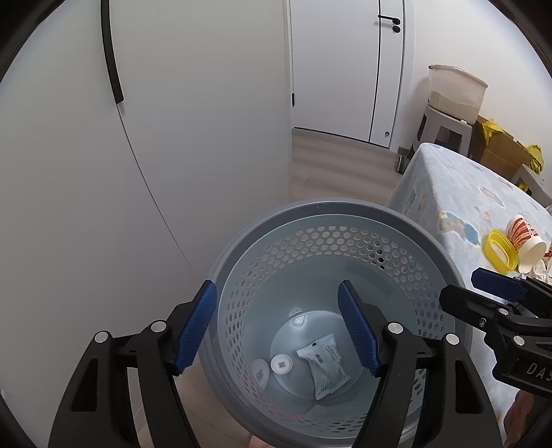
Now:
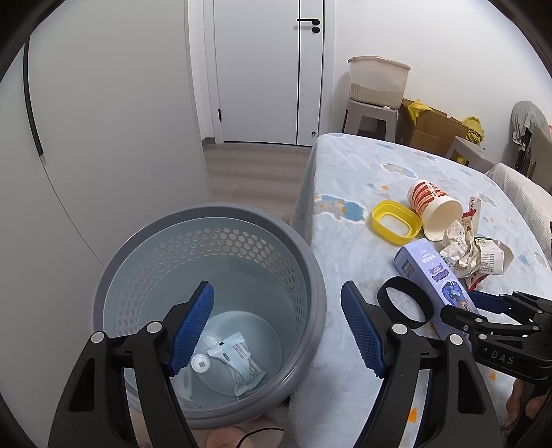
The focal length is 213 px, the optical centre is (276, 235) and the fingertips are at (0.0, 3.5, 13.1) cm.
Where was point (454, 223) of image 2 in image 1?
[539, 262]
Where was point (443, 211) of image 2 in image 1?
[536, 250]
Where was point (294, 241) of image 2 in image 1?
[445, 257]
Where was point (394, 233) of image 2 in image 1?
[503, 262]
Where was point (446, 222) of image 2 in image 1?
[535, 259]
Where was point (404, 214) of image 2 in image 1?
[504, 244]
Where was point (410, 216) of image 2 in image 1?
[509, 247]
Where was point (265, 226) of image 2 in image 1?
[411, 236]
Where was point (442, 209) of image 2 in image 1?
[536, 248]
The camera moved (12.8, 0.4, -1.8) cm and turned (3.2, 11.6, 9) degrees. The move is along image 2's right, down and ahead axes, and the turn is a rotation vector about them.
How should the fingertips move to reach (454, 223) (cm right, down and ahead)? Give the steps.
Match in image 1: (539, 262)
Lens distortion: too large to triangulate
Depth by eye: about 21.2 cm
Right of the camera: about 23.9 cm
Down from the camera: about -1.5 cm
Offset = (right, down, depth) - fingertips = (23.9, -1.5, 21.2) - (0.0, 3.5, 13.1) = (23.9, -5.0, 8.1) cm
Between the fingers? no
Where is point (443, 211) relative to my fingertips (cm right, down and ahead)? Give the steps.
Match in image 1: (536, 250)
Lens distortion: too large to triangulate
Depth by eye: about 21.8 cm
Right of the camera: about 22.2 cm
Down from the camera: about -3.1 cm
Offset = (right, down, depth) - fingertips = (22.2, -3.1, 21.8) - (0.0, 3.5, 13.1) = (22.2, -6.6, 8.7) cm
Between the fingers? no
